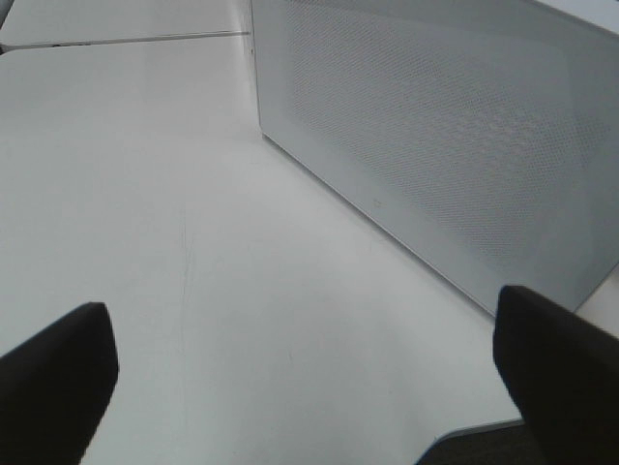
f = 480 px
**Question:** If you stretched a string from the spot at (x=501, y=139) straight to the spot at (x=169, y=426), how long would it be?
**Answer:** About 30.0 cm.

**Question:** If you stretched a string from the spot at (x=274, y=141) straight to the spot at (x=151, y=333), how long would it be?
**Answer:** About 25.0 cm.

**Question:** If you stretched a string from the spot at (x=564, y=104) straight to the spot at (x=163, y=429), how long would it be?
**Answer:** About 33.2 cm.

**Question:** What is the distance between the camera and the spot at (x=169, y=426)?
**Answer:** About 34.5 cm.

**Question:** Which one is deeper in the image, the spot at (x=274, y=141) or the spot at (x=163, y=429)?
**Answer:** The spot at (x=274, y=141).

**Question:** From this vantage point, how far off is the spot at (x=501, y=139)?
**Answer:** About 29.9 cm.

